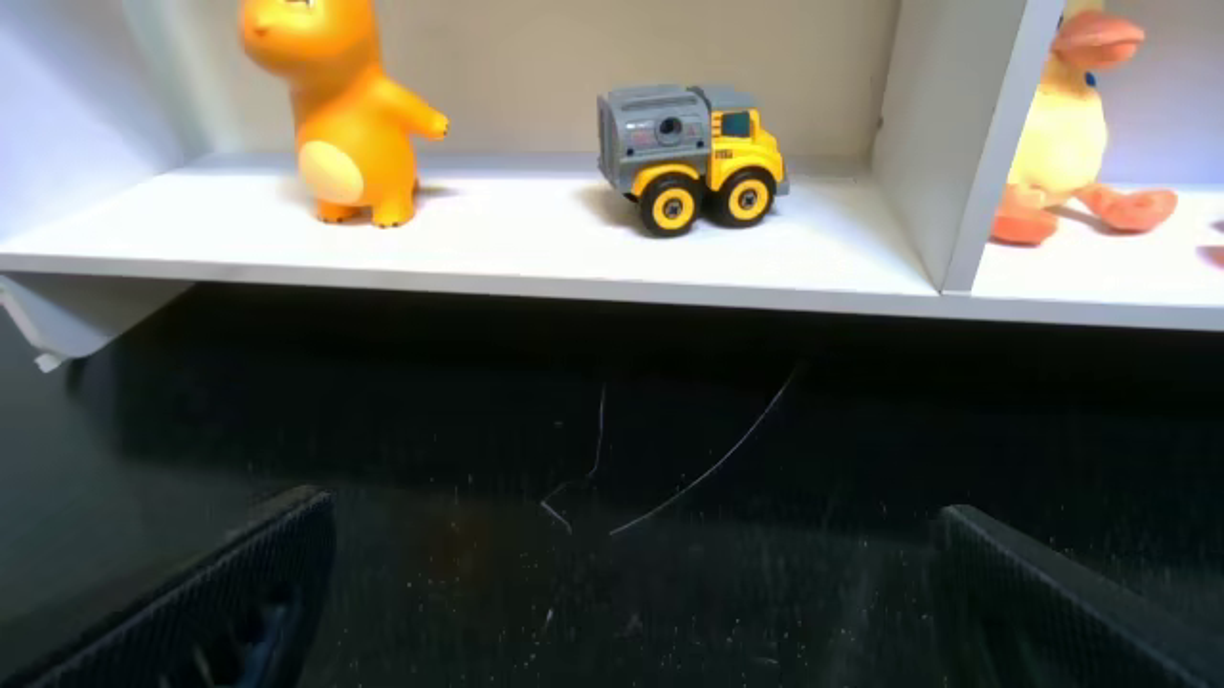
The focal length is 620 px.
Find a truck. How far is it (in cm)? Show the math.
Position in the image: (691, 157)
Endpoints: (689, 87), (694, 222)
Size in the image = √((694 − 689)² + (222 − 87)²) = 135 px
Physical size ≈ 6.9 cm
Distance = focal length × physical size ÷ size in the image = 620 × 6.9 ÷ 135 = 31.7 cm
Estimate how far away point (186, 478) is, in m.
0.327
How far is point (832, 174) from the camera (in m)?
0.408
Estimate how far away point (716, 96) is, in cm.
32.3
